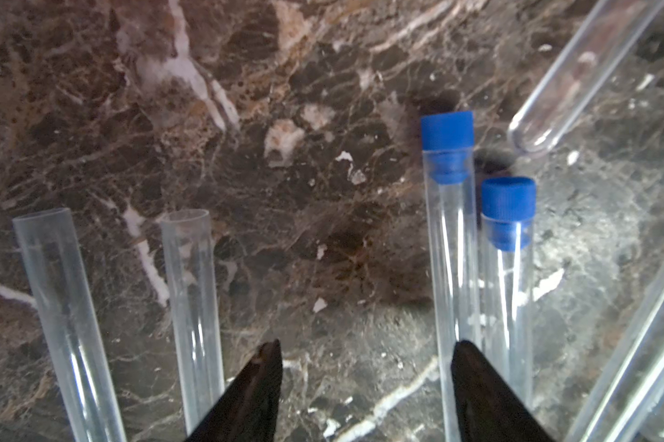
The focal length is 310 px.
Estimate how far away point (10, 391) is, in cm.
13.8
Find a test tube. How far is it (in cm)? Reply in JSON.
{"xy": [187, 243], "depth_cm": 11.7}
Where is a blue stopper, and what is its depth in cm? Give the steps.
Position in the image: (447, 129)
Edge pixels: (446, 113), (450, 184)
Apparent size = √((450 - 446)² + (184 - 113)²) = 71 px
True size ≈ 2.0 cm
Depth = focal length × true size / apparent size = 310 × 2.0 / 71 = 8.7 cm
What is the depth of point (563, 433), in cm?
11.6
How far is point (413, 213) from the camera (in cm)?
10.8
